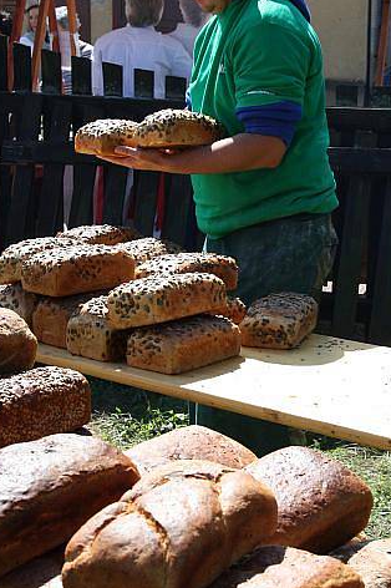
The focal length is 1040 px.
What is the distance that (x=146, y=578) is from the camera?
1453 millimetres

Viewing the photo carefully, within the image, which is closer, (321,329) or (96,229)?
(96,229)

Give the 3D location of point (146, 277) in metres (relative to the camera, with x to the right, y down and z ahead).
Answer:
(-0.14, -0.05, 2.92)

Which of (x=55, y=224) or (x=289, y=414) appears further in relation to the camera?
(x=55, y=224)

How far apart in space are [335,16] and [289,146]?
1289cm

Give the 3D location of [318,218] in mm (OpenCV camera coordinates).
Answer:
(388, -238, 3263)

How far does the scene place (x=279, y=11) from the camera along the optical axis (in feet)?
9.79

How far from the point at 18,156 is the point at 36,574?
4.42m

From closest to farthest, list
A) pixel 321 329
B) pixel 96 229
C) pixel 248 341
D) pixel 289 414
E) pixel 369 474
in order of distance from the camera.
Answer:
pixel 289 414, pixel 248 341, pixel 96 229, pixel 369 474, pixel 321 329

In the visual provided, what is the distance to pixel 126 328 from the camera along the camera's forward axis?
2.75 metres

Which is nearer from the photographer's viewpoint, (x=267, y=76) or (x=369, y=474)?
(x=267, y=76)

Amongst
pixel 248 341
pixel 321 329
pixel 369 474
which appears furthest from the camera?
pixel 321 329

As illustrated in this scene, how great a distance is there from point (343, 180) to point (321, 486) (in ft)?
11.3

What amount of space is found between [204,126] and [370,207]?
2368mm

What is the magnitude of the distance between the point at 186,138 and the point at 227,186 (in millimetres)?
253

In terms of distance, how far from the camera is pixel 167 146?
119 inches

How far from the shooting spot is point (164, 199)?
551 cm

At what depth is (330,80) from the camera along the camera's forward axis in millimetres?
15577

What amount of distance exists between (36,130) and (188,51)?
172 centimetres

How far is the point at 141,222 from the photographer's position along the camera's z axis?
5.47m

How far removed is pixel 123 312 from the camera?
8.91 feet

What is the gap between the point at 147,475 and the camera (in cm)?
173

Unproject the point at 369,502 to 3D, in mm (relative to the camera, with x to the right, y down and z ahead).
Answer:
(335, 402, 1999)
